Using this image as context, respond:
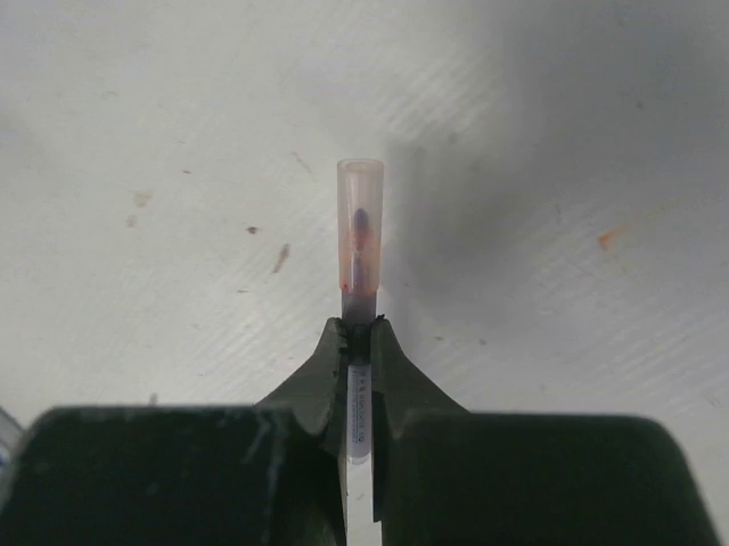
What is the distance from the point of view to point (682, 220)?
13.5cm

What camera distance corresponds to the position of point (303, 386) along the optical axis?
0.089 metres

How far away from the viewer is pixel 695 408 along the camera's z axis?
0.511 feet

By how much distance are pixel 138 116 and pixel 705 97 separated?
0.192 m

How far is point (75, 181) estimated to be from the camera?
0.195 m

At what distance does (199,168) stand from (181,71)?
36mm

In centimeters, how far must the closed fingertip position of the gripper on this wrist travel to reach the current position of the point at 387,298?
2.7

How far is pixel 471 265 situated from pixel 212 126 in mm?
110

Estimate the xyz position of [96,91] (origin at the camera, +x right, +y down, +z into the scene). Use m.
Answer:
(-0.108, -0.074, 0.175)

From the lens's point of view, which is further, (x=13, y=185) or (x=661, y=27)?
(x=13, y=185)

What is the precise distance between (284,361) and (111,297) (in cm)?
9.4

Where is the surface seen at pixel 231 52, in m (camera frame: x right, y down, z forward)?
(-0.047, -0.078, 0.154)

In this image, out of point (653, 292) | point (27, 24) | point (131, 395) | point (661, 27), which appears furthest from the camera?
point (131, 395)

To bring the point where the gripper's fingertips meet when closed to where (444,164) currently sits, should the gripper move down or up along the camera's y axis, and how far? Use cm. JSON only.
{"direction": "up", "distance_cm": 5.5}

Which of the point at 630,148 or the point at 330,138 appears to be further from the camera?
the point at 330,138

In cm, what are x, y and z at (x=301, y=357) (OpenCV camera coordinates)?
(-2.9, 3.6, 19.7)

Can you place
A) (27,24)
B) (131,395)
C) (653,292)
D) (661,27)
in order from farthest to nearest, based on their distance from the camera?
1. (131,395)
2. (27,24)
3. (653,292)
4. (661,27)

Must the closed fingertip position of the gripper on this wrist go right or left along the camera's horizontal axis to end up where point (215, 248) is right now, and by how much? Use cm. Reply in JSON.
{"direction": "left", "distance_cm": 6.2}

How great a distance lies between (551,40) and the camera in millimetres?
127

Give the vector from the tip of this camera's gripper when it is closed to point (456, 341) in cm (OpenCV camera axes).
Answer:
(3.6, 0.8, 2.3)

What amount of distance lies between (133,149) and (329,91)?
0.292ft

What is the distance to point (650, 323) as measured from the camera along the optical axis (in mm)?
149

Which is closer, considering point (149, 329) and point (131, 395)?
point (149, 329)

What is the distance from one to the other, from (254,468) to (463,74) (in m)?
0.135

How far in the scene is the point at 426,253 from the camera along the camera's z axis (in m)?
0.162

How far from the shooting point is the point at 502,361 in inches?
6.69

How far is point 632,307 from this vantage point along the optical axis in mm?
149
